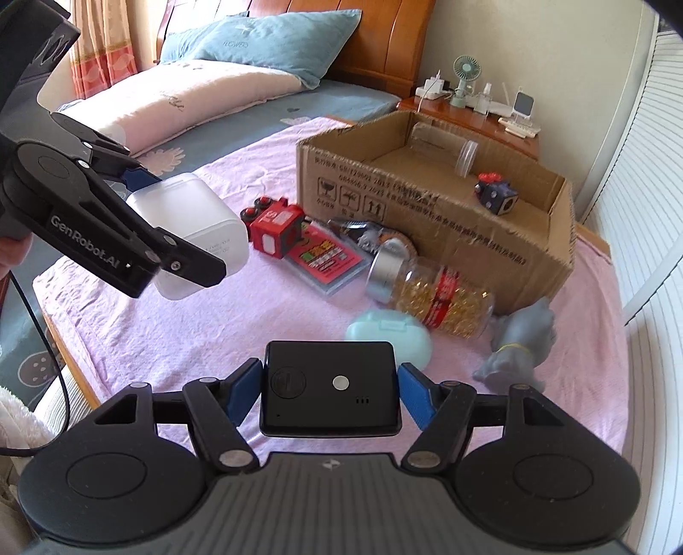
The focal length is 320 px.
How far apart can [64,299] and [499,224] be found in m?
0.37

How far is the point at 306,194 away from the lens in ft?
0.96

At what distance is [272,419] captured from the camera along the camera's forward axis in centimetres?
11.9

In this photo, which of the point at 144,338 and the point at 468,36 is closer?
the point at 144,338

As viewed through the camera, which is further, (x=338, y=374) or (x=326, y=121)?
(x=326, y=121)

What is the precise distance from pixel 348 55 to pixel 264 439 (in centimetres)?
129.7

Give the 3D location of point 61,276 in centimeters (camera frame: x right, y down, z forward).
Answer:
(-27.6, -1.7, 23.7)

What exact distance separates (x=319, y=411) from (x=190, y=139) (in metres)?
0.72

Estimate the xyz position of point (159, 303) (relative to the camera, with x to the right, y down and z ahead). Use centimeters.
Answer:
(-14.0, 0.8, 23.1)

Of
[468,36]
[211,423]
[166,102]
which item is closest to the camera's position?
[211,423]

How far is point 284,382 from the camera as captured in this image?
129mm

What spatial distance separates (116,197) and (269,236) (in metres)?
0.14

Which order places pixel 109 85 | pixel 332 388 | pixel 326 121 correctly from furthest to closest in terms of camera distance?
pixel 109 85 > pixel 326 121 > pixel 332 388

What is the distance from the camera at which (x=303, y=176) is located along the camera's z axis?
28.0 centimetres

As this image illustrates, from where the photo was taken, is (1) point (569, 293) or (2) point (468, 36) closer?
(1) point (569, 293)

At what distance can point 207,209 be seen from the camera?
6.59 inches

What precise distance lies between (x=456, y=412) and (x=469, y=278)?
18.4cm

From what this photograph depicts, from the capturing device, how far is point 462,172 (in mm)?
370

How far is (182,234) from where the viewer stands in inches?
5.95

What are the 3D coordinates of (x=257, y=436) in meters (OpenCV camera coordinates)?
(-0.045, 0.086, 0.173)

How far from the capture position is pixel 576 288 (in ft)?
0.92

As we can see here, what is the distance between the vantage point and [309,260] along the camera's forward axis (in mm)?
260

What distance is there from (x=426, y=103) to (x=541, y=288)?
3.076ft
